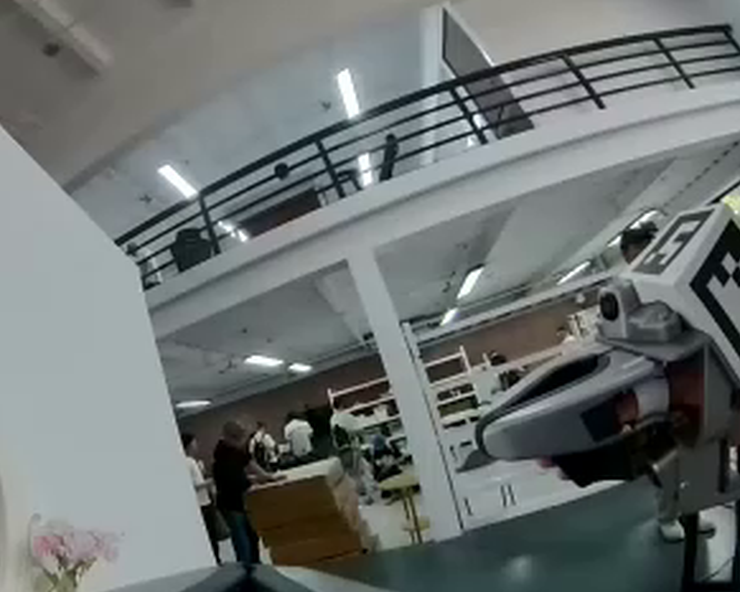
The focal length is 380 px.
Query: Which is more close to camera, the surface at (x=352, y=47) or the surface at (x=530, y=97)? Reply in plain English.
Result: the surface at (x=530, y=97)
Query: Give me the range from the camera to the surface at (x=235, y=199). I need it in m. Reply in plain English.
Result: Depth: 3.68 m.
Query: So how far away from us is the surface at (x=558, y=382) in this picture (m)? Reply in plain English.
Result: Close to 0.27 m.
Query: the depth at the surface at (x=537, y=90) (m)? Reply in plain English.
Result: 3.63 m from the camera.
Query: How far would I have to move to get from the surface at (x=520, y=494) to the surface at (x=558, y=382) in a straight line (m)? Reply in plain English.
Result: It comes to 4.05 m.
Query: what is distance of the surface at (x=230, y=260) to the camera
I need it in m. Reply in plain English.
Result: That's 3.24 m.
